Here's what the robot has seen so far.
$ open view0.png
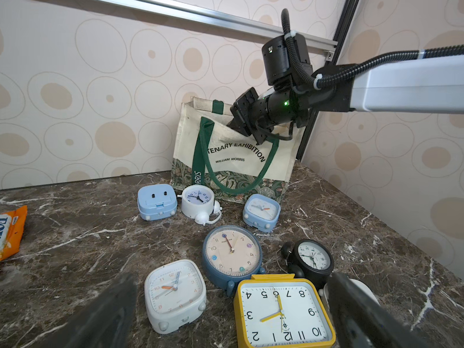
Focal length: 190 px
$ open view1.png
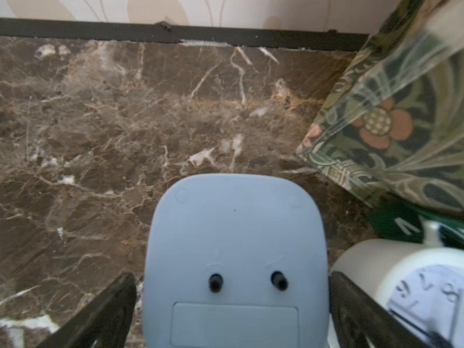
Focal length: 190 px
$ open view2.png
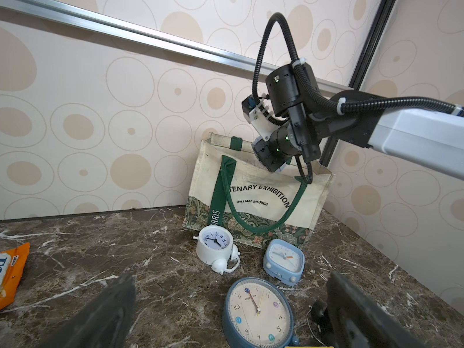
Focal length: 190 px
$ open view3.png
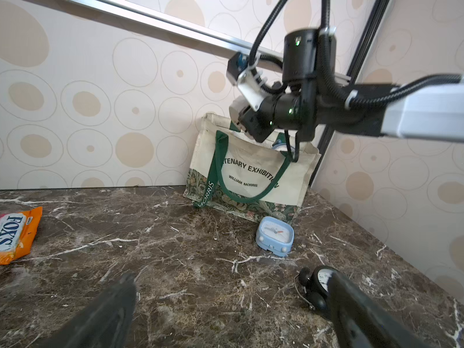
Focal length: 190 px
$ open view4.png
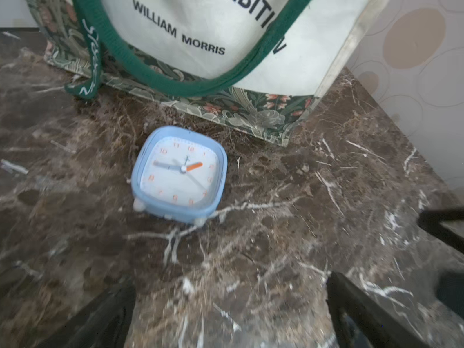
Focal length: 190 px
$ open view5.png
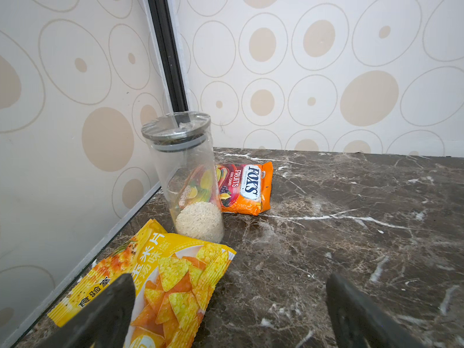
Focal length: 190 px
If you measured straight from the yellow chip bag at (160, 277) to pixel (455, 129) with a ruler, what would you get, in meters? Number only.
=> 0.59
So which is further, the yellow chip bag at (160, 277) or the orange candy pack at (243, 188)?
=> orange candy pack
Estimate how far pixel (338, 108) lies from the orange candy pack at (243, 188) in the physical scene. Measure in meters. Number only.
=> 0.30
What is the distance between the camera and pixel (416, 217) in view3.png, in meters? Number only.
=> 0.61
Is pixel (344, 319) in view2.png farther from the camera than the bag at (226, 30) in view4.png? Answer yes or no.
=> no
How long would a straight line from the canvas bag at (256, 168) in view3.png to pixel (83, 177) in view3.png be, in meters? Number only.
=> 0.49
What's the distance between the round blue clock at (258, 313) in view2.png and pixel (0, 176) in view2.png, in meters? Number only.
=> 0.62
